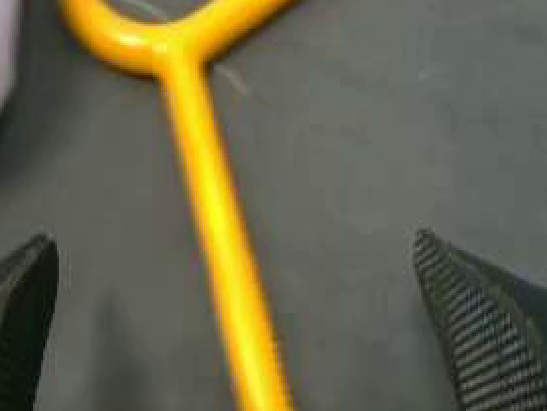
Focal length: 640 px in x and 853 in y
Looking through the camera, point (223,356) is about 16.1 cm away.
The 3D distance between point (119,48) and point (349,179) comes to 7.1 cm.
From the viewpoint of this photo, point (176,103) is 17.8 cm away.
